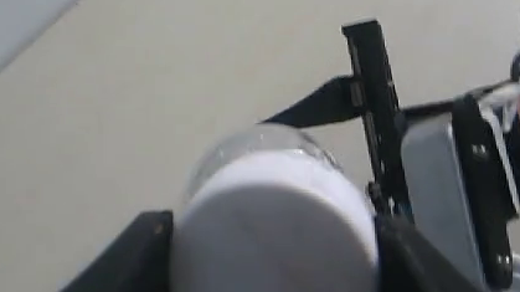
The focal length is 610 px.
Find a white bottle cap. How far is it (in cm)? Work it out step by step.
Position in the image: (276, 261)
Edges: (171, 265), (376, 265)
Apparent span = 376 − 171 = 205 px
Actual span ≈ 3.6 cm
Depth = focal length × actual span ÷ apparent span = 610 × 3.6 ÷ 205 = 10.7 cm
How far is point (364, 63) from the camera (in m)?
0.32
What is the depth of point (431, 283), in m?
0.09
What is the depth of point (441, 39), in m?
0.46
